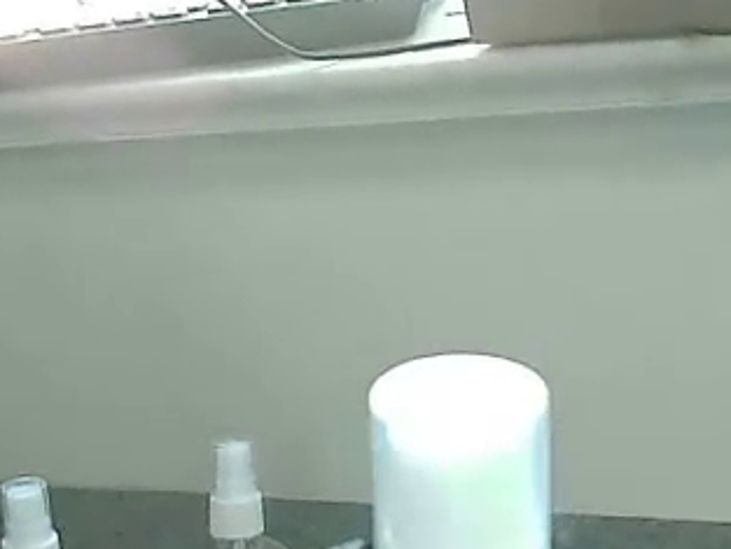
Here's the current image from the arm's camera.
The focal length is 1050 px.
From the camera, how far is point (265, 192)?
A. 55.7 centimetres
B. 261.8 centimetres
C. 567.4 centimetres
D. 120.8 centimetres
A. 55.7 centimetres
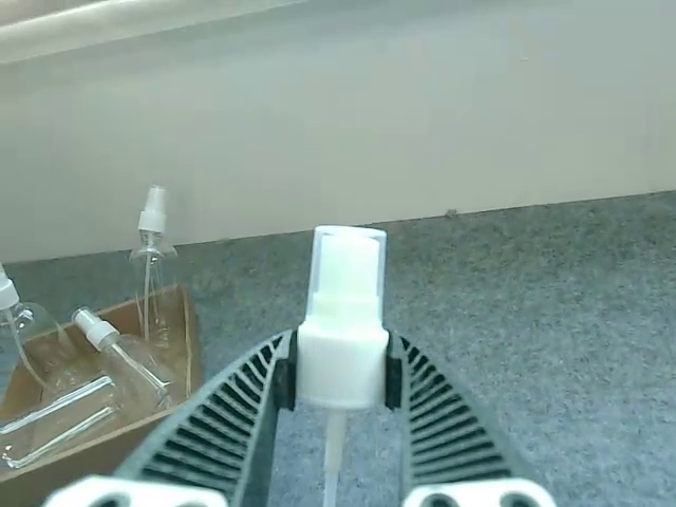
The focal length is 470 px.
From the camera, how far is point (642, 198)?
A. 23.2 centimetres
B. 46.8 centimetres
B. 46.8 centimetres
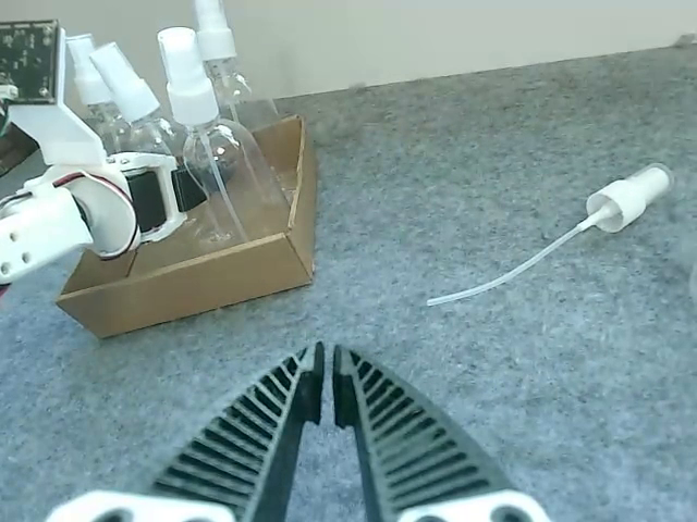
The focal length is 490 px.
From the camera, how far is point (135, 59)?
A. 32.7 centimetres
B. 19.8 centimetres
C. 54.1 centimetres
C. 54.1 centimetres
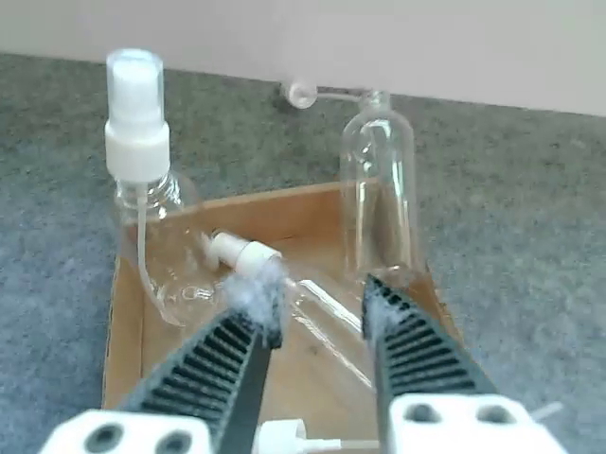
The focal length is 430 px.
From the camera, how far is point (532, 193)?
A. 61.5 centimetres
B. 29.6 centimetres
B. 29.6 centimetres
